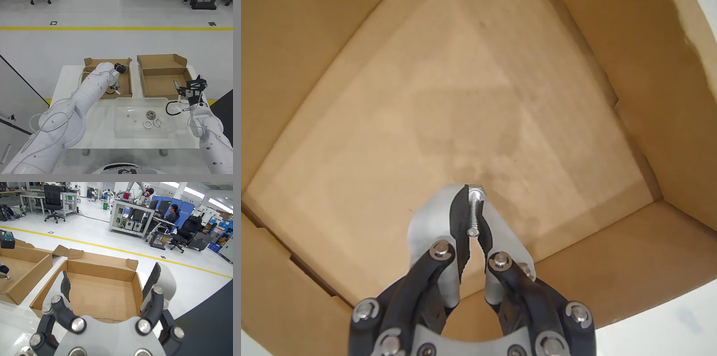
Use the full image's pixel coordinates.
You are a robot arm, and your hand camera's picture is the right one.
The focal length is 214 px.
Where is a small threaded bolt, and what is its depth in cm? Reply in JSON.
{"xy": [474, 210], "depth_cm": 13.4}
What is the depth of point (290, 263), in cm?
19.7
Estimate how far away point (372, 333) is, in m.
0.066
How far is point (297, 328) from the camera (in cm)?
18.1
